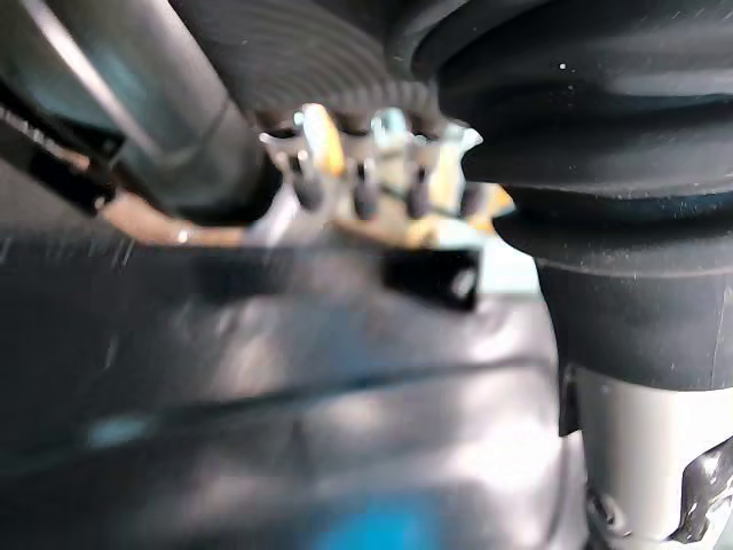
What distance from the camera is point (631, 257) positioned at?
60 millimetres

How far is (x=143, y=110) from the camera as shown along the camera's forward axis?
0.124 meters

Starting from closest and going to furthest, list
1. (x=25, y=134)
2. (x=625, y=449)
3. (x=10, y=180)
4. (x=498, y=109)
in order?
(x=498, y=109) → (x=625, y=449) → (x=25, y=134) → (x=10, y=180)

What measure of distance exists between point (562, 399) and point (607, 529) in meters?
0.064

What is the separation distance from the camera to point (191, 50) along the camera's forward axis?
12.1 centimetres

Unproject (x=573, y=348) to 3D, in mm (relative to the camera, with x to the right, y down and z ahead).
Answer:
(54, 17, 95)

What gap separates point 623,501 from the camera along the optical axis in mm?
101

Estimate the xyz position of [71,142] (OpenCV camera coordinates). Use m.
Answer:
(-0.117, -0.055, 0.132)

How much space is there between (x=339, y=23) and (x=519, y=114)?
40 mm

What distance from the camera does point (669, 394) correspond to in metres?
0.082

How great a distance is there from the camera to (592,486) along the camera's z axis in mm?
109

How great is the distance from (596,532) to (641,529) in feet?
0.132

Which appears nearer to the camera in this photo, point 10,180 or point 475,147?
point 475,147

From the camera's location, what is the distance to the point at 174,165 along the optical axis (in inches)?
5.93

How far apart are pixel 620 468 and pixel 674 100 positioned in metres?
0.095

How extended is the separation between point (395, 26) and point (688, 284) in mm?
75

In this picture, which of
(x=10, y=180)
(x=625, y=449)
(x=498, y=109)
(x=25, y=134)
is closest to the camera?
(x=498, y=109)

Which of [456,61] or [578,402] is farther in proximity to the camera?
[578,402]

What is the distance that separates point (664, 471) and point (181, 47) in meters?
0.181

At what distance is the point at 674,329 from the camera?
0.074m

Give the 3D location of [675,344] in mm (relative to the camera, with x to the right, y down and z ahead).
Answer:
(65, 13, 75)

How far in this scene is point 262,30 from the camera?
0.073 meters

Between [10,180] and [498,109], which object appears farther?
[10,180]
